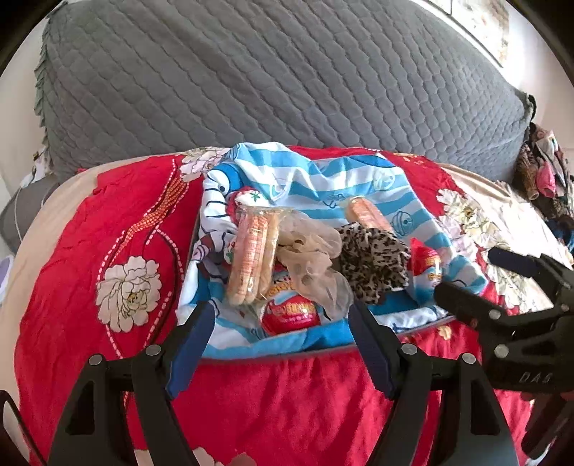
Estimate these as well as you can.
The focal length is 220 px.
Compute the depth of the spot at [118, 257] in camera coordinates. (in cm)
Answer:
21.4 cm
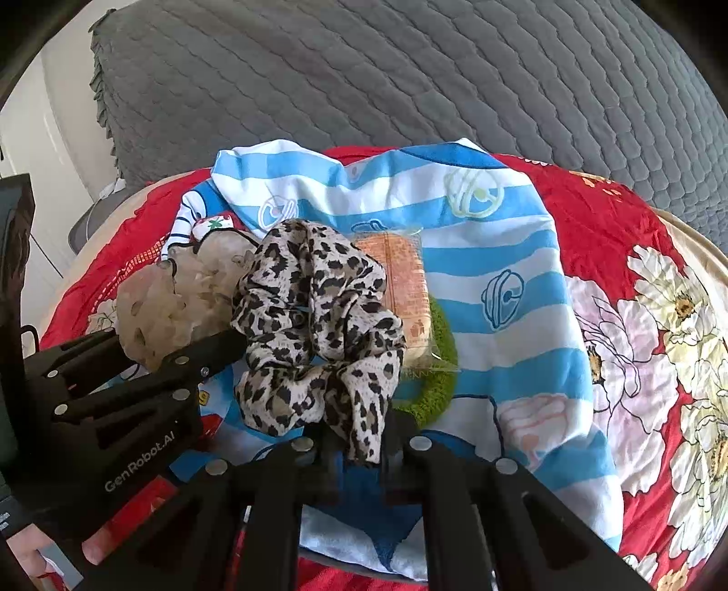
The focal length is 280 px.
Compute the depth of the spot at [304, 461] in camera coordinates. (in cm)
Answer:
7.1 cm
